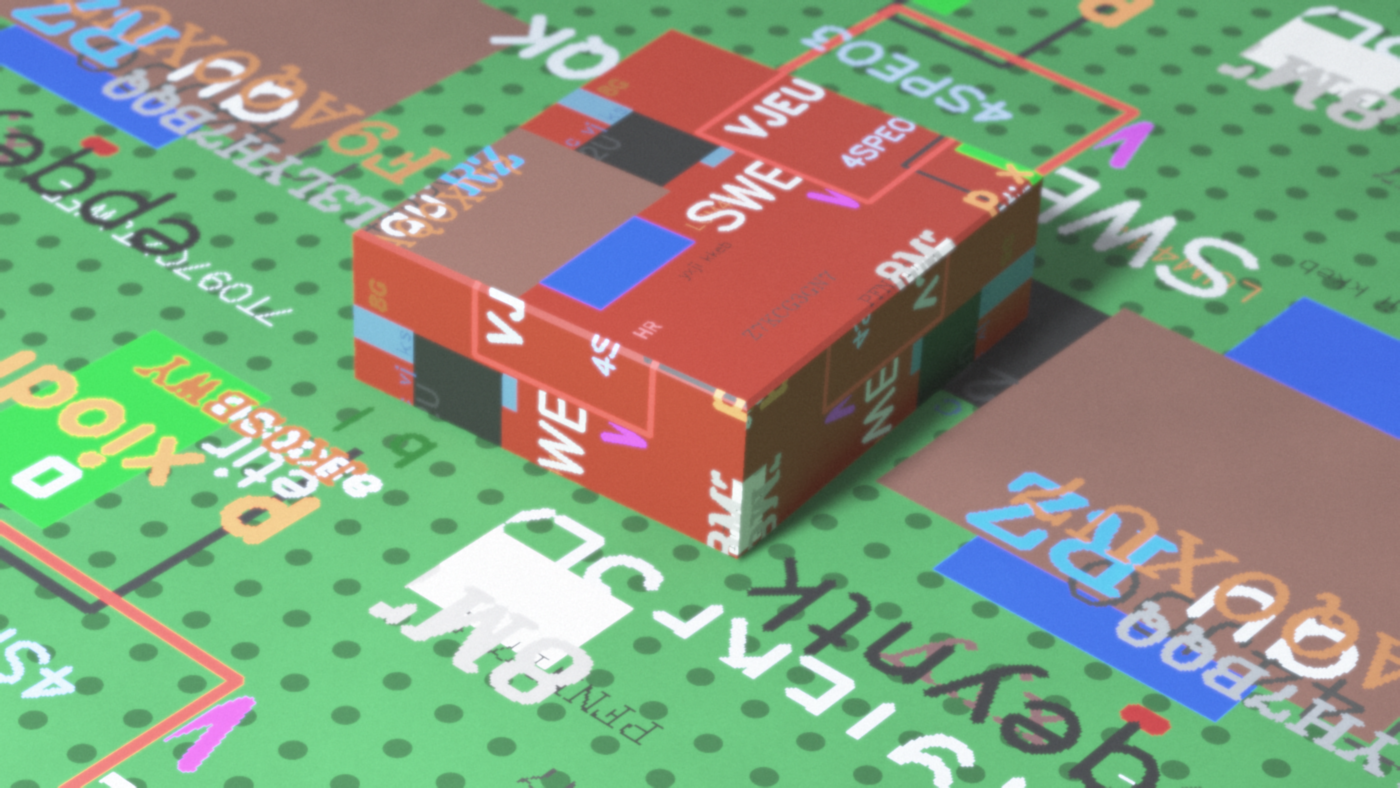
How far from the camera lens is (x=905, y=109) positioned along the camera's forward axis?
62.0 cm

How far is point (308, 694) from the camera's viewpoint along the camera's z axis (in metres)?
0.48

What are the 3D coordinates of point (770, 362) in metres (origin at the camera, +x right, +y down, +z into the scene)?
(0.010, -0.005, 0.503)

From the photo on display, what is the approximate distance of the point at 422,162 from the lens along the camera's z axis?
0.60 metres

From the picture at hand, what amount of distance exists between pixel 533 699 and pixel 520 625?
1.6 centimetres

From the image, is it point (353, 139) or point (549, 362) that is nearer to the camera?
point (549, 362)

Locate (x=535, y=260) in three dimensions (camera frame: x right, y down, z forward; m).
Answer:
(-0.025, -0.020, 0.522)

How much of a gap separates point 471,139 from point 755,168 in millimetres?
76

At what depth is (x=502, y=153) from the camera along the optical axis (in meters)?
0.55

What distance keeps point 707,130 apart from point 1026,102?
0.09 metres

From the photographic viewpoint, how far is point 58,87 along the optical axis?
0.61 metres

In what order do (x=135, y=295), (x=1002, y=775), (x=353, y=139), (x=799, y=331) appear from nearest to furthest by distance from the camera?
(x=1002, y=775), (x=799, y=331), (x=135, y=295), (x=353, y=139)

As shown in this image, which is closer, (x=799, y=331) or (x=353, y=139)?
(x=799, y=331)

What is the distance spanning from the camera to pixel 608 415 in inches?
20.16

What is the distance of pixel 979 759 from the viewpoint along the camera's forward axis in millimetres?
477

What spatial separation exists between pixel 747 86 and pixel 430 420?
0.08m

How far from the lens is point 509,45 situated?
0.63m

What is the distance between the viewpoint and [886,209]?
21.20 inches

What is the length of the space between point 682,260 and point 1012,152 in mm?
105

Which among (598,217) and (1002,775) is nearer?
(1002,775)

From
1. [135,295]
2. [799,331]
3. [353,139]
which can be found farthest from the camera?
[353,139]

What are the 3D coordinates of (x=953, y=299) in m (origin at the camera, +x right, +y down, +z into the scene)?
(0.039, -0.015, 0.539)

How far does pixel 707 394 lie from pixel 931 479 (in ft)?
0.16
